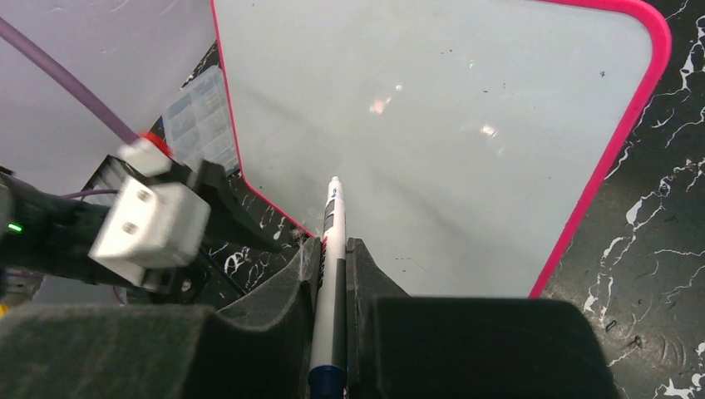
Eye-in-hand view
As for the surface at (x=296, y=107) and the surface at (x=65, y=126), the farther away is the surface at (x=65, y=126).
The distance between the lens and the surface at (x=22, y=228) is 19 centimeters.
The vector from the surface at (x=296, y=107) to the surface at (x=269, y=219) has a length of 22 centimeters.
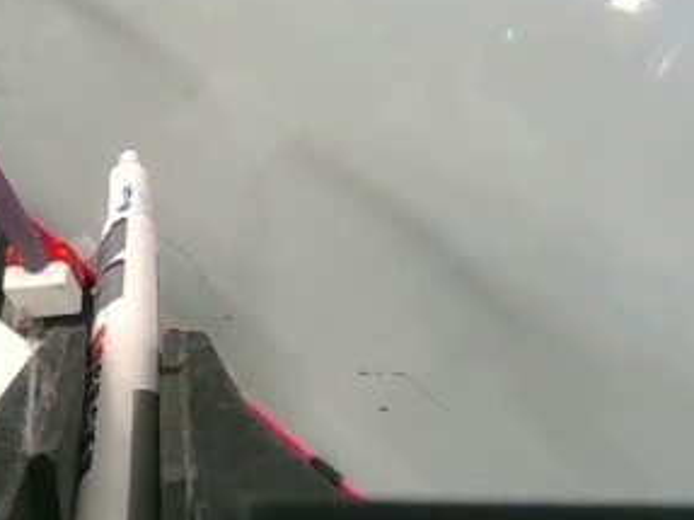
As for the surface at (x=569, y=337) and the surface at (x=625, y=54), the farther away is the surface at (x=569, y=337).
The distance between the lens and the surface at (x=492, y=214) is 29 centimeters.
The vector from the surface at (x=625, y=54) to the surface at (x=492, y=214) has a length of 6 centimeters.
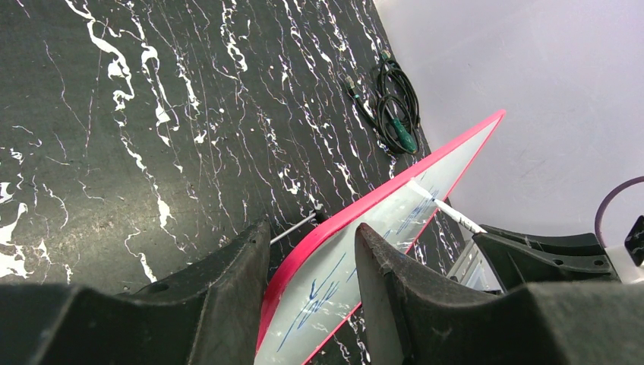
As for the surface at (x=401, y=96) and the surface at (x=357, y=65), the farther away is the surface at (x=401, y=96).
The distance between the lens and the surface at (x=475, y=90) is 81 centimeters.
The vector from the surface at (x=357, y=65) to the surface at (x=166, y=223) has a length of 54 centimeters.
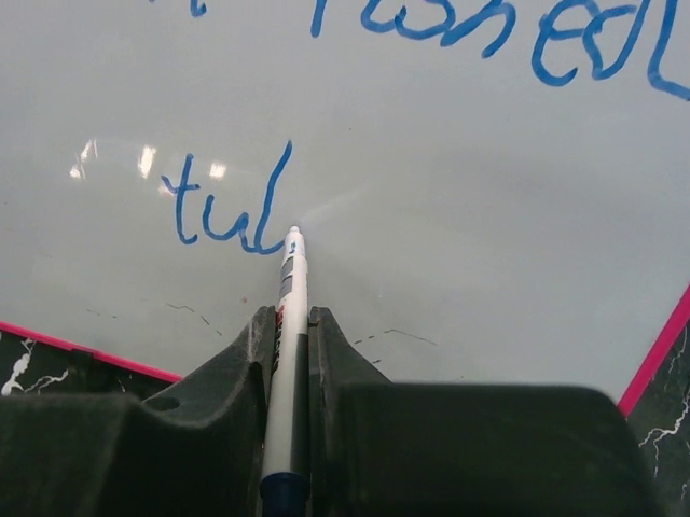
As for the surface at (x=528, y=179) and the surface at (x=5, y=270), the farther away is the surface at (x=5, y=270).
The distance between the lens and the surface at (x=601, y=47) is 15 centimeters.
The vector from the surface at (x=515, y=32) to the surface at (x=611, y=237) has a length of 8 centimeters.
